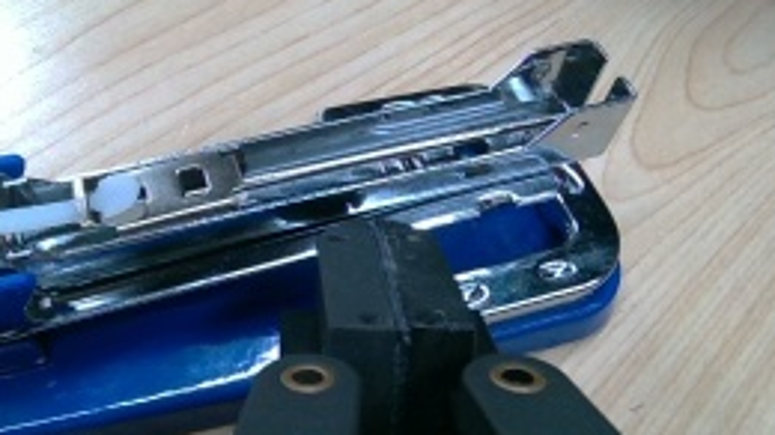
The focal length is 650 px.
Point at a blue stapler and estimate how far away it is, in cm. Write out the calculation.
Position in the image: (64, 308)
Edge pixels: (139, 165), (188, 428)
Size in the image = √((188 - 139)² + (428 - 165)²) = 268 px
Physical size ≈ 4.4 cm
Distance = focal length × physical size / size in the image = 650 × 4.4 / 268 = 10.7 cm
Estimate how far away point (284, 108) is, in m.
0.16
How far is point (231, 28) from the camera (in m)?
0.17
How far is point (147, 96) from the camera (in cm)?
15.7
